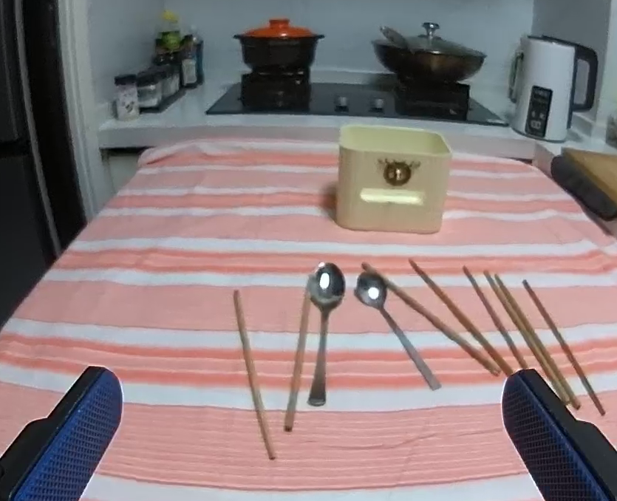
> In terms of distance to the camera, which is greater: the cream utensil box at [393, 188] or pixel [388, 293]?
the cream utensil box at [393, 188]
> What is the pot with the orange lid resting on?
The black stove
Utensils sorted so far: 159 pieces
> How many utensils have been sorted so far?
159 pieces
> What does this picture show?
A gripper's view of a kitchen where chopsticks, two metal spoons and a cream container sit on a striped cloth, with a counter holding cookware behind.
> Which is more close to camera, the kettle at [548, 97] or the striped tablecloth at [314, 493]?
the striped tablecloth
